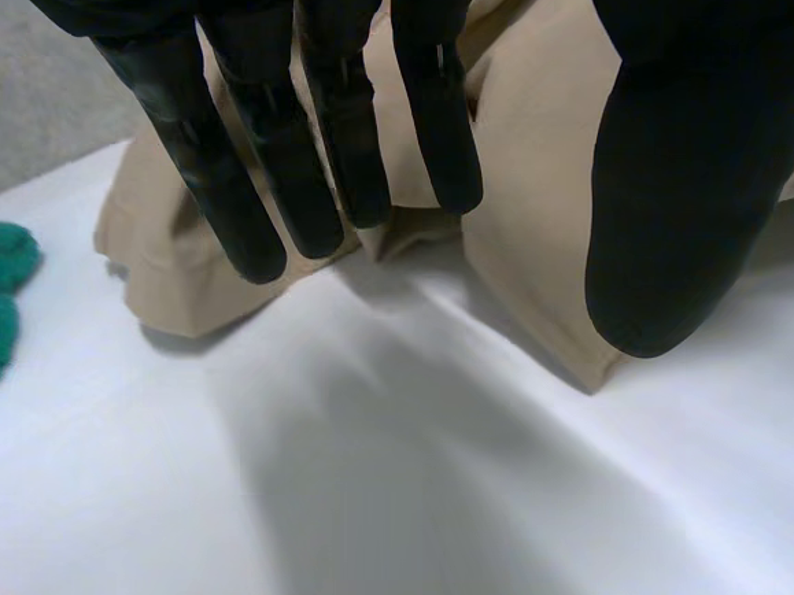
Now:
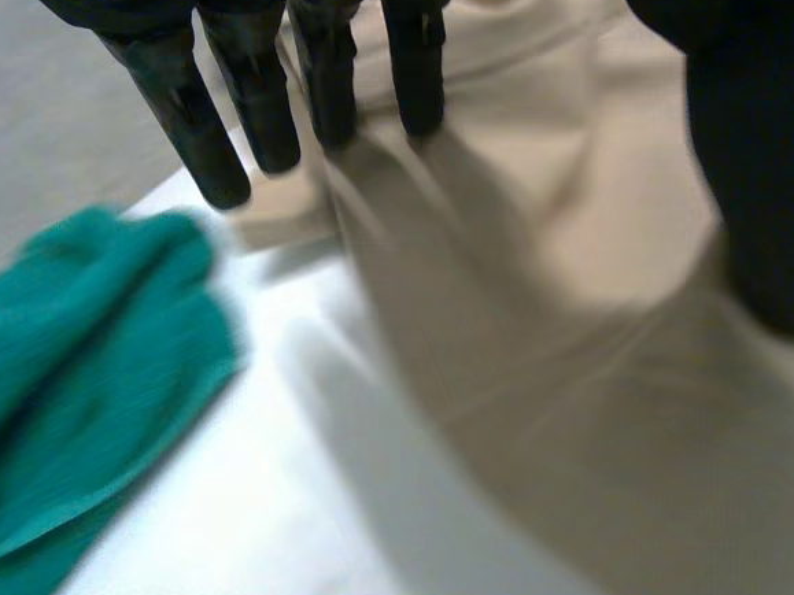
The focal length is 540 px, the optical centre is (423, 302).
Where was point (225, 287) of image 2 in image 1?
[26, 302]
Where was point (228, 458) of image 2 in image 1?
out of view
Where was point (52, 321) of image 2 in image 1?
out of view
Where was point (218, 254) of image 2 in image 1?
[36, 269]
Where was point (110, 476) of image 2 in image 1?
out of view
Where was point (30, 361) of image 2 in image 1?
out of view
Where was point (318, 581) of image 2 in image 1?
out of view
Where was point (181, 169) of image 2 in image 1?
[60, 169]
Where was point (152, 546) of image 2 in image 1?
out of view
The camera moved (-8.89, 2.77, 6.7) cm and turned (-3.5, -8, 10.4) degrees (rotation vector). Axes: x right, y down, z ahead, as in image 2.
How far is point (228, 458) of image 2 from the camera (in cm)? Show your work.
Match in image 1: out of view, so can't triangulate
Estimated depth ≈ 19.8 cm
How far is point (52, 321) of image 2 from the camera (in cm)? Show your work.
Match in image 1: out of view, so can't triangulate
Estimated depth ≈ 24.6 cm
